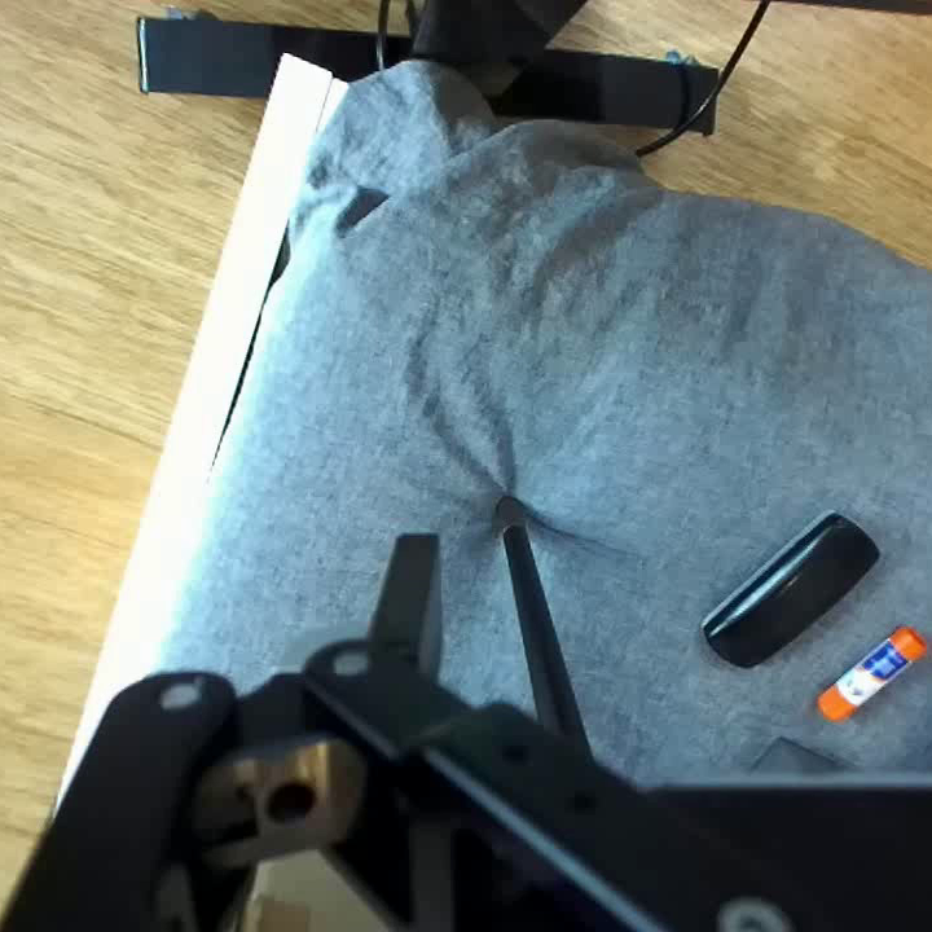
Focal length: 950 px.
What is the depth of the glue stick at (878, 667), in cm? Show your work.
Actual size ≈ 11.0 cm
Endpoints: (822, 713), (917, 635)
Size in pixels = sqrt((917 - 822)^2 + (713 - 635)^2) = 123 px
Distance = focal length * actual size / size in pixels = 950 * 11.0 / 123 = 85.0 cm
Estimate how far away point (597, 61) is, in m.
1.061
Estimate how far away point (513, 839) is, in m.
0.082
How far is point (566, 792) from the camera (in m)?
0.087
